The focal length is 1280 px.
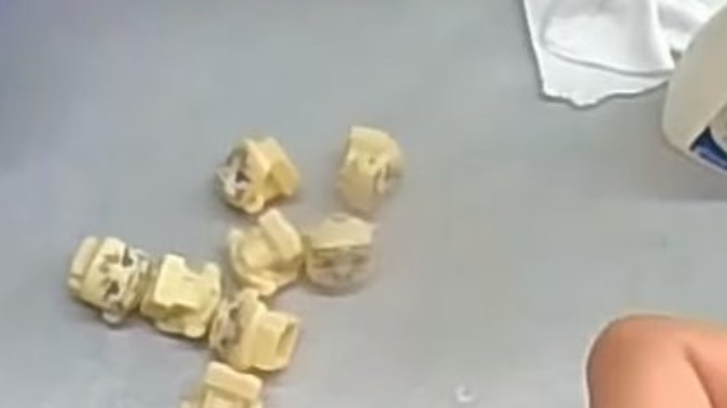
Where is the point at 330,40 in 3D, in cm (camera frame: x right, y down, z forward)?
(-0.8, -3.7, 28.6)

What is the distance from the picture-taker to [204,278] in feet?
0.832

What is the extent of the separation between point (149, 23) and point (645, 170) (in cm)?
11.2

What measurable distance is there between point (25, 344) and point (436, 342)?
0.274ft

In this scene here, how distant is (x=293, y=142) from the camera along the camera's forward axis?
27.5 centimetres

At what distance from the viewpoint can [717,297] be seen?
0.272 m

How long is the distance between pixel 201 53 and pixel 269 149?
32 millimetres

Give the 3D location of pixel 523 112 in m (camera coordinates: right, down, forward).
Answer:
(0.035, -0.020, 0.284)

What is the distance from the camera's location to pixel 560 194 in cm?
27.8

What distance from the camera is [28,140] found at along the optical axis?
269mm

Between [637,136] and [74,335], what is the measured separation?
128 mm

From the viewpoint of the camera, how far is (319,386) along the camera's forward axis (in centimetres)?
25.7

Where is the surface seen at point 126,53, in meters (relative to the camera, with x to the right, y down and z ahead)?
(-0.052, -0.033, 0.275)

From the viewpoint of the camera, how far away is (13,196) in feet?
0.873

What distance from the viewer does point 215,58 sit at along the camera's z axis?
0.914 feet

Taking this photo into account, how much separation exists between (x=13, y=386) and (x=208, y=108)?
0.072 metres

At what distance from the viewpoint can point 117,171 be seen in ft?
0.884
